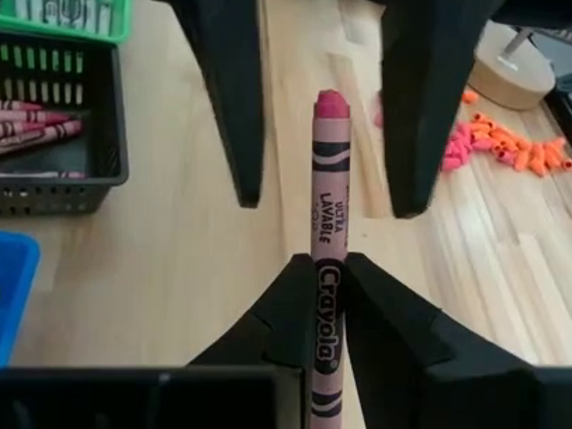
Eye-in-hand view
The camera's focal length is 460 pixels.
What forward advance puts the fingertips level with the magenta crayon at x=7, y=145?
about 6.7 inches
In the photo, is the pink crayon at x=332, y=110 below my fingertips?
no
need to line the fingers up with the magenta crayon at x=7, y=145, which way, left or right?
left
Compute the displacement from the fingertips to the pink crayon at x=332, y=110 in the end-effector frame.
0.1 inches to the left, 1.5 inches up, 0.1 inches back
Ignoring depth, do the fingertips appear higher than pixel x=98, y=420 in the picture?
yes
